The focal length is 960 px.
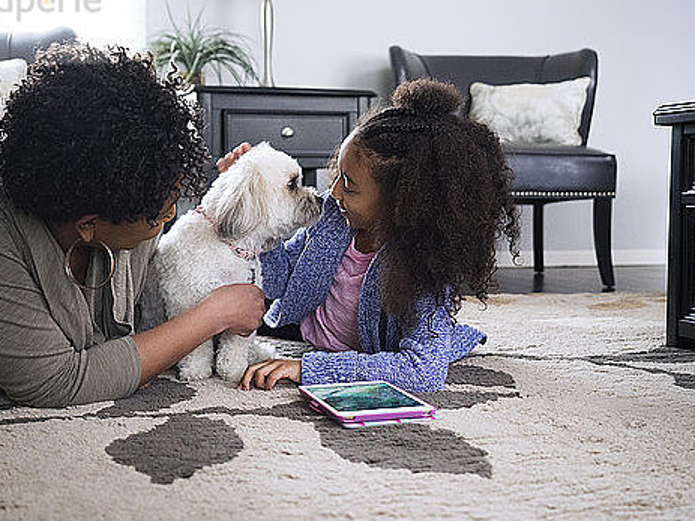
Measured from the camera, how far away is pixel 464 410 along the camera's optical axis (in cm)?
161

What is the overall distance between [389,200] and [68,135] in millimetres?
636

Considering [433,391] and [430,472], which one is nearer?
[430,472]

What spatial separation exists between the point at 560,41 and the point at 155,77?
3546mm

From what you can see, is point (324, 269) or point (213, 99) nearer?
point (324, 269)

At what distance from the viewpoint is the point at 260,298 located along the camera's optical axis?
5.92 feet

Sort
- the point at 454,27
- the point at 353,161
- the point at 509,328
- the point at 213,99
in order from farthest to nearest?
the point at 454,27 > the point at 213,99 > the point at 509,328 > the point at 353,161

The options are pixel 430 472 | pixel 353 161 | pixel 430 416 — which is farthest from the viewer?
pixel 353 161

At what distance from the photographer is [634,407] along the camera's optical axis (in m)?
1.65

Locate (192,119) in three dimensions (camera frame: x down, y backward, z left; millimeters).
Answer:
(-230, -1568, 252)

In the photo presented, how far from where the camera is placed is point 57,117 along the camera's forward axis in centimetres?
142

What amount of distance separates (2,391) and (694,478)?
3.77ft

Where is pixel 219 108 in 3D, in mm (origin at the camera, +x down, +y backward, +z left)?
(-552, -3503, 465)

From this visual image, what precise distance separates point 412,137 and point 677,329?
919 millimetres

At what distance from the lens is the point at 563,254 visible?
15.7 ft

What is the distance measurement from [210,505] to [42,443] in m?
0.37

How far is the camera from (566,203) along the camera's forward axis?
15.7ft

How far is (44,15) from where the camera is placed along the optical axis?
4.11 m

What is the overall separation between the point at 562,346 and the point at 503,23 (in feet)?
8.88

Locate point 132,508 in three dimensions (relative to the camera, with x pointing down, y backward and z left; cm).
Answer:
(28, -111, 25)

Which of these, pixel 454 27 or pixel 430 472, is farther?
pixel 454 27

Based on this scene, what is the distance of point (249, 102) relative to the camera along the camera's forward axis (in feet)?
11.6

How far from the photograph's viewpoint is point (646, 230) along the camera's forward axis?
4.91 meters
